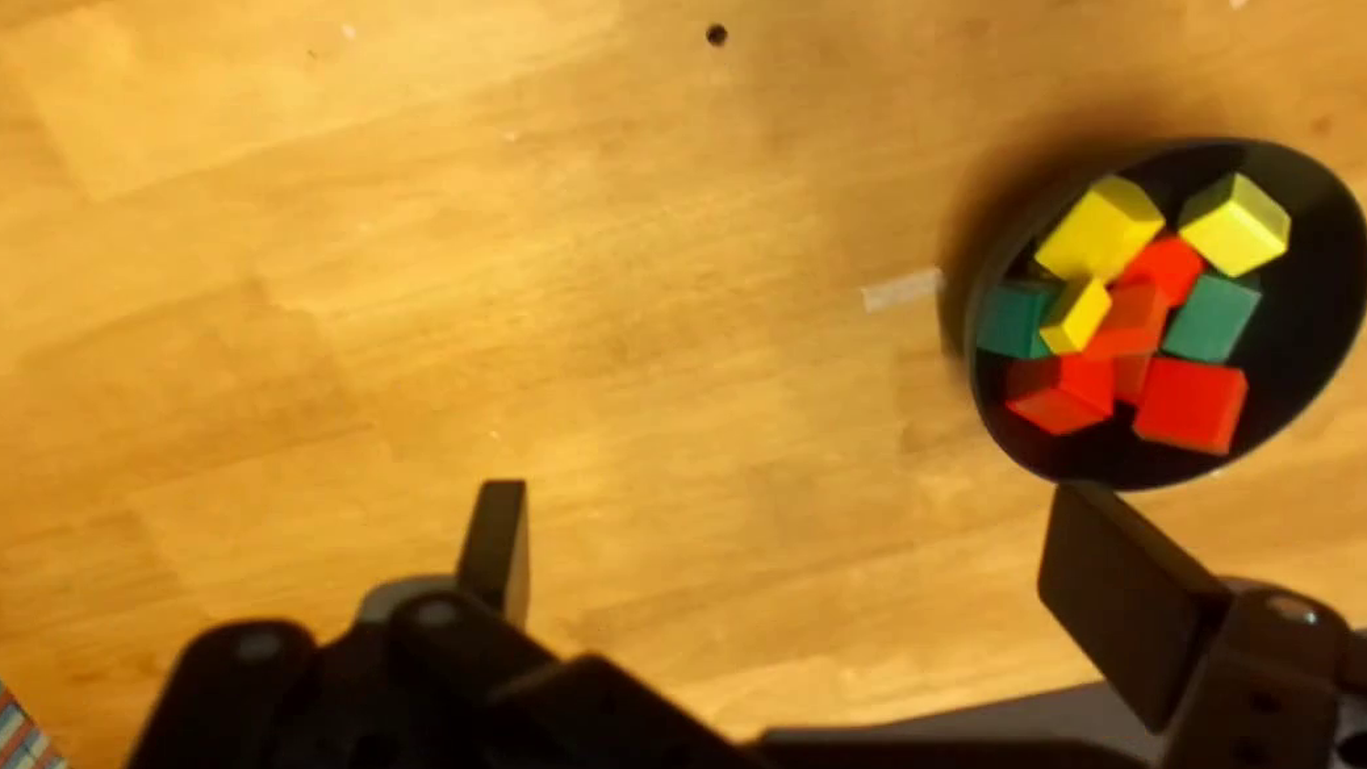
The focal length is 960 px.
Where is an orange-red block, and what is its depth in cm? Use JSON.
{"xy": [1129, 320], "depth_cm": 44.9}
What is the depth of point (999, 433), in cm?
47.4
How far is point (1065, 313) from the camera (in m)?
0.437
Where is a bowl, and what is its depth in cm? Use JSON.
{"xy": [1301, 300], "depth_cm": 45.5}
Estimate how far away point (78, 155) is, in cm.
45.2
